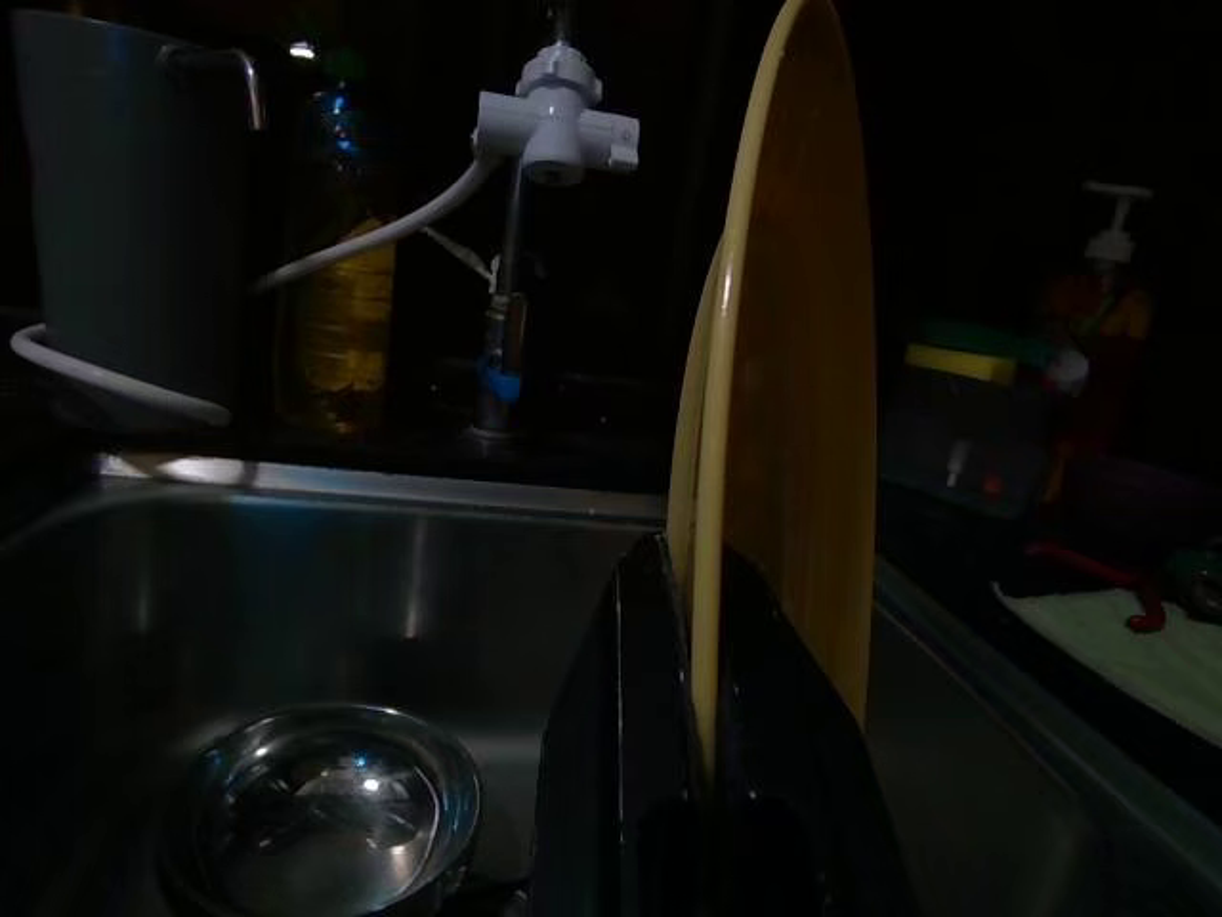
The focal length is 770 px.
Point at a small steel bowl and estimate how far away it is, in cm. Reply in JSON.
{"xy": [337, 810], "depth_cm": 46.8}
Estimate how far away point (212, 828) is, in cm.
43.4
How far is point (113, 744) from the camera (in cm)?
49.1
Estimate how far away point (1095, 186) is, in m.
0.63
